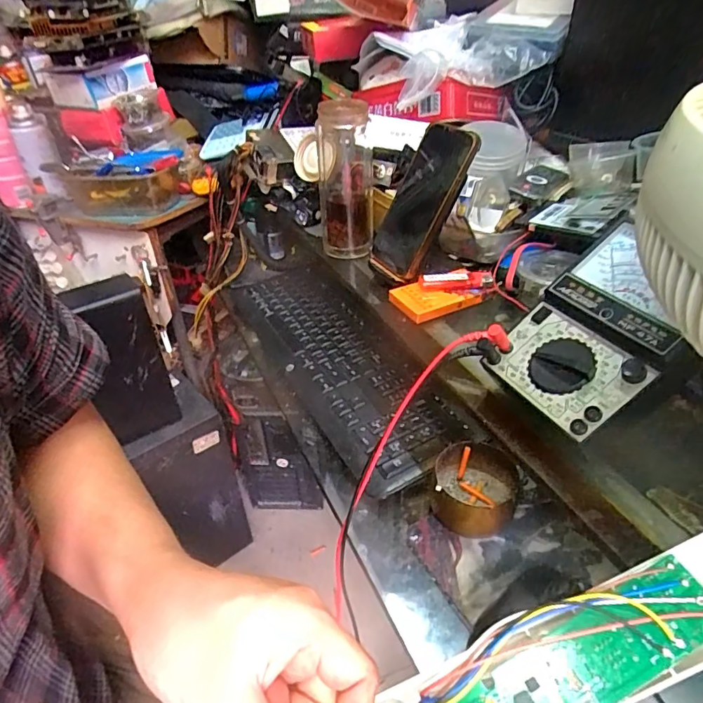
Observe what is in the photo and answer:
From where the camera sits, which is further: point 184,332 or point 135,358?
point 184,332

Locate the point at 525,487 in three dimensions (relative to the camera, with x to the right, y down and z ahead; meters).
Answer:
(0.174, 0.135, 0.501)

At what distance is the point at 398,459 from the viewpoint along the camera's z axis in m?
0.512

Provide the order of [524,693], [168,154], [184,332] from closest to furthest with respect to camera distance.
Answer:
[524,693] → [168,154] → [184,332]

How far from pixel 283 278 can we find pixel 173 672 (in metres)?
0.666

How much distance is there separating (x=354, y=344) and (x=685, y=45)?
0.509m

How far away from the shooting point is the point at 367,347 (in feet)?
2.175

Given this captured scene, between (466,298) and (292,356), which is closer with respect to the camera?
(466,298)

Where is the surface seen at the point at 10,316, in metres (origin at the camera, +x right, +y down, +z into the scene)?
(-0.176, -0.018, 0.260)

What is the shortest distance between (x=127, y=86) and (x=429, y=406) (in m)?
0.740

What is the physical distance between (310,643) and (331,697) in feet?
0.110

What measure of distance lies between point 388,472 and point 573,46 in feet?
1.758

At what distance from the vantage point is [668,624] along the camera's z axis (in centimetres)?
23.0

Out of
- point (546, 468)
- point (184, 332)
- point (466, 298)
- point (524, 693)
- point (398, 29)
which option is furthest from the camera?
point (184, 332)

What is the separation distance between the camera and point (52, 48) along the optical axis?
2.545 ft

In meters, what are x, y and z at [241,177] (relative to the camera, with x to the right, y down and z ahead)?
(-0.185, -0.294, 0.848)

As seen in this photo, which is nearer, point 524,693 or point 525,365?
point 524,693

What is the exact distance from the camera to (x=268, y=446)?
3.816ft

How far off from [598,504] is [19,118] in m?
0.950

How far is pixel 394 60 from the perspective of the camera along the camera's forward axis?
68.7cm

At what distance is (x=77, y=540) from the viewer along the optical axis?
30.1 centimetres

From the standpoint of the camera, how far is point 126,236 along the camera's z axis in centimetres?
83.0

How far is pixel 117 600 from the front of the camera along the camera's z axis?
25.8 centimetres
